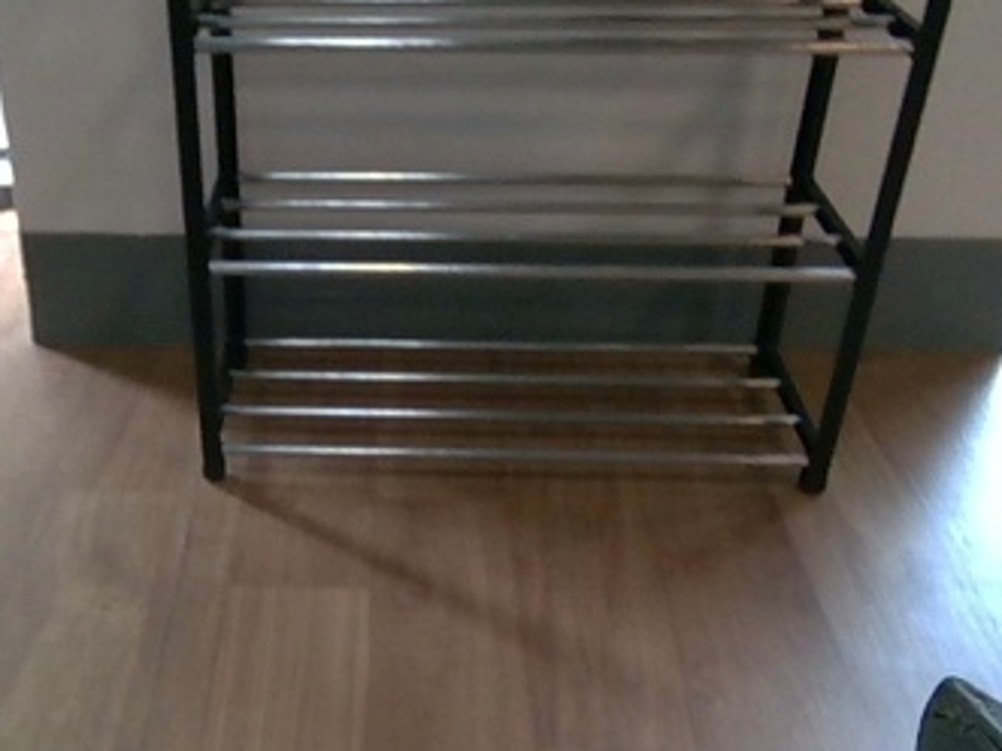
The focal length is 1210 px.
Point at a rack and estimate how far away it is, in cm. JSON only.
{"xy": [283, 395], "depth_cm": 111.3}
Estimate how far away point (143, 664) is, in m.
0.817
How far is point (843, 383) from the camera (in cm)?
94.6
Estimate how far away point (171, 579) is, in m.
0.889
